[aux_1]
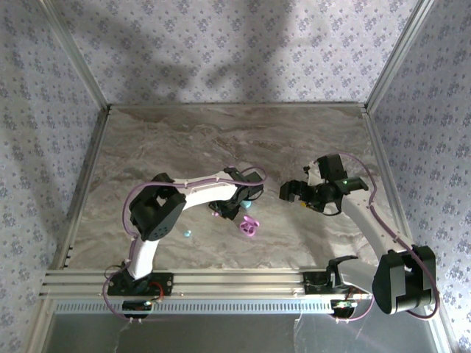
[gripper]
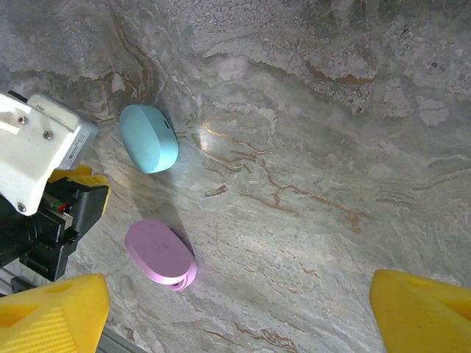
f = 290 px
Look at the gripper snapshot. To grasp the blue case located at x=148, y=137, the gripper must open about 1.7 in.
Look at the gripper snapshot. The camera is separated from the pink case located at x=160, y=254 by 8.6 in.
